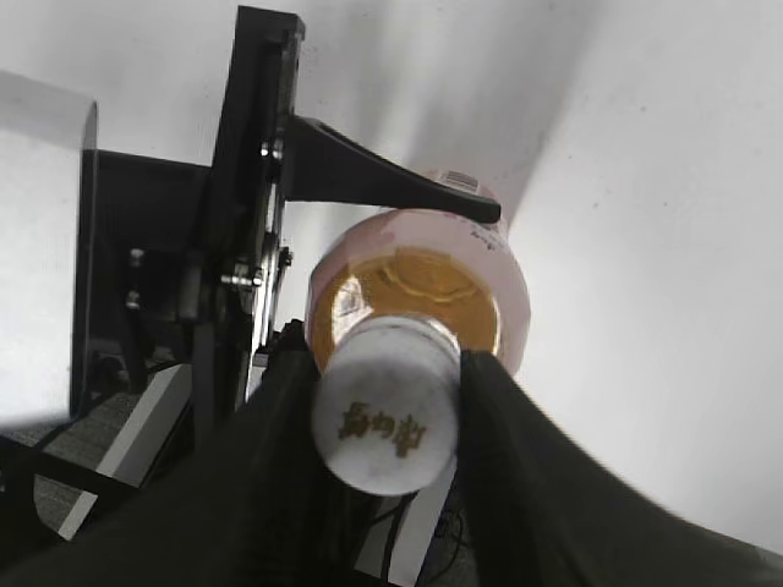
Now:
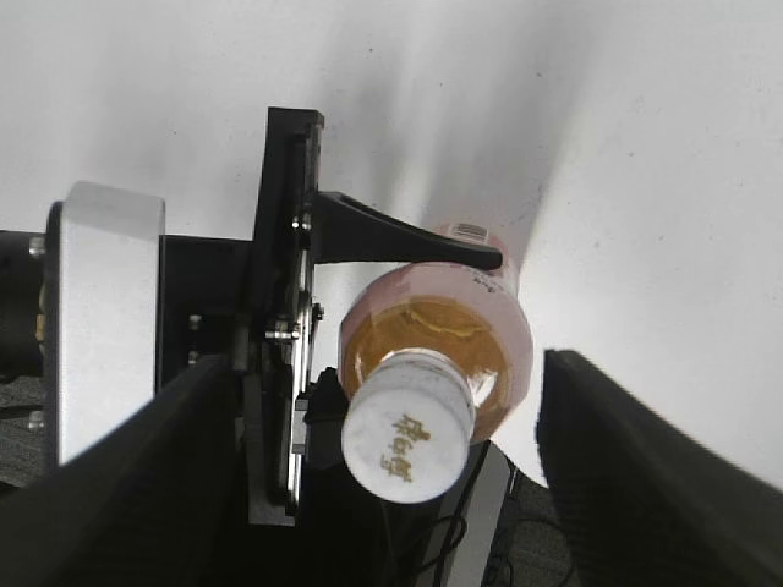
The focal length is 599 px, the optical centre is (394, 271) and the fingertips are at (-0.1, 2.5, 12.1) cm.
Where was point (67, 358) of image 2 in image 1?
out of view
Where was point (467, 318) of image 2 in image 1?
[462, 278]
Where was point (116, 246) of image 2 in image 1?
[26, 152]
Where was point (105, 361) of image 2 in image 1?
[11, 299]
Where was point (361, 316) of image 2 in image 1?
[336, 266]
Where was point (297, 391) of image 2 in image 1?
[257, 345]
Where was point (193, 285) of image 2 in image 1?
[137, 213]
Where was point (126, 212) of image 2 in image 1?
[40, 111]
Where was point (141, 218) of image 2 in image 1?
[61, 120]
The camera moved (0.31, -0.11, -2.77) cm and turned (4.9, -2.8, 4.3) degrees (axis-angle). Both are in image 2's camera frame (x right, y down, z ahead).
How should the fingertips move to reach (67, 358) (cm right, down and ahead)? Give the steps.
Same point in image 1: out of view, so can't triangulate
Estimated depth ≈ 14.0 cm
Right of the camera = (x - centre x) × depth / focal length = (67 - 394) × 14.0 / 599 = -7.6 cm
Down from the camera = (y - centre y) × depth / focal length = (358 - 271) × 14.0 / 599 = 2.0 cm
Offset = (right, down, depth) - fingertips = (-7.6, 2.0, 14.0) - (-0.1, 2.5, 12.1) = (-7.5, -0.5, 1.9) cm
Between the fingers? no
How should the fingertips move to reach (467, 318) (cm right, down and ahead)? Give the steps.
Same point in image 1: (462, 278)
Lens distortion: small
Corrected for the turn = (462, 278) rotated by (-4.9, 2.8, -4.3) degrees = (494, 323)
Parallax in x = 494 - 467 = 27 px
Pixels from centre = 494 - 394 = 100 px
Depth = (focal length × move right - pixels from centre × move ahead) / parallax = (599 × 0.31 - 100 × (-2.77)) / 27 = (185.69 - (-277)) / 27 = 462.69 / 27 = 17.1 cm
Right of the camera = (x - centre x) × depth / focal length = (467 - 394) × 17.1 / 599 = 2.1 cm
Down from the camera = (y - centre y) × depth / focal length = (318 - 271) × 17.1 / 599 = 1.3 cm
Offset = (right, down, depth) - fingertips = (2.1, 1.3, 17.1) - (-0.1, 2.5, 12.1) = (2.2, -1.2, 5.0) cm
Between the fingers? no
